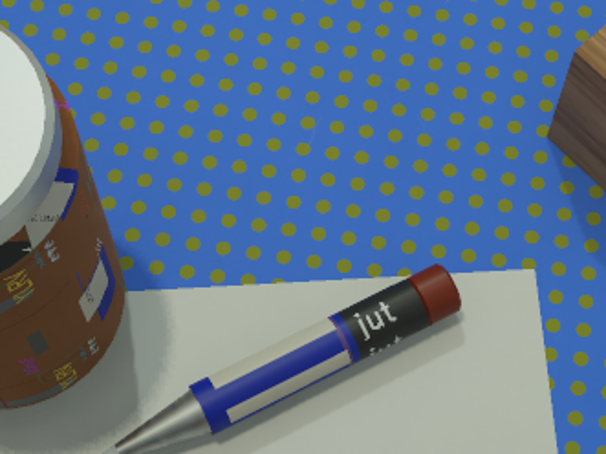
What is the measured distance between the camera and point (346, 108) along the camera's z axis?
0.487 metres

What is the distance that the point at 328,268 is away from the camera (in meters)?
0.464

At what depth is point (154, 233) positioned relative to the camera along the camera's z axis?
1.538 ft

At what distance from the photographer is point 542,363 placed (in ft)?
1.476

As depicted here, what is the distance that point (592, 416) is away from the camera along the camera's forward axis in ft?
1.454
